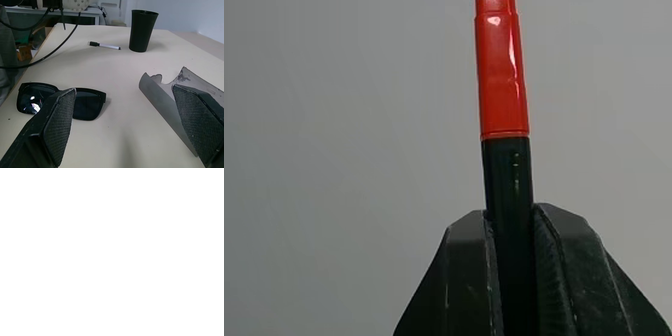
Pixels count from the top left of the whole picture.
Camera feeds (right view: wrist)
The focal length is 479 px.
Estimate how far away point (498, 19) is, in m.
0.107
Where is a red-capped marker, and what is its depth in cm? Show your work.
Location: (502, 71)
Edges: (477, 65), (523, 62)
Apparent span = √((523 - 477)² + (65 - 62)²) = 46 px
Physical span ≈ 1.0 cm
Distance = focal length × physical span / apparent span = 479 × 1.0 / 46 = 10.4 cm
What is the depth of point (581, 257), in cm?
7.3
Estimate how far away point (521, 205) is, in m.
0.095
